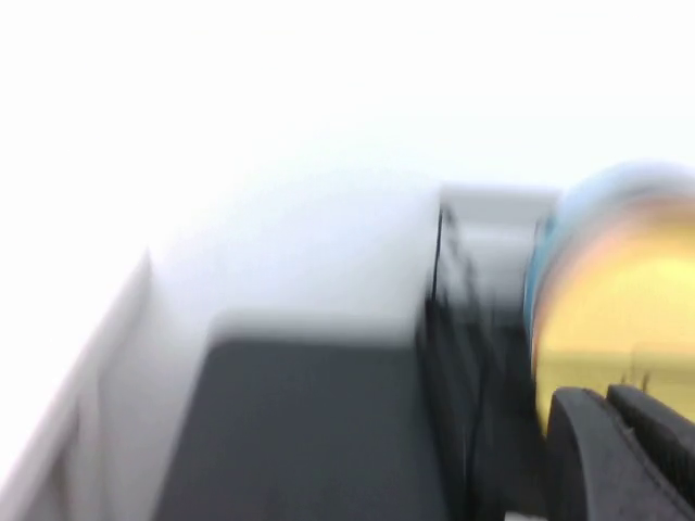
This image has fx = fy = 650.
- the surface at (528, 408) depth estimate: 59 centimetres
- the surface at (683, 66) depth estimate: 64 centimetres
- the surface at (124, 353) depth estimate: 77 centimetres
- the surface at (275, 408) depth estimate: 59 centimetres
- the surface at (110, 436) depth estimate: 82 centimetres
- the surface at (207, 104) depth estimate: 65 centimetres
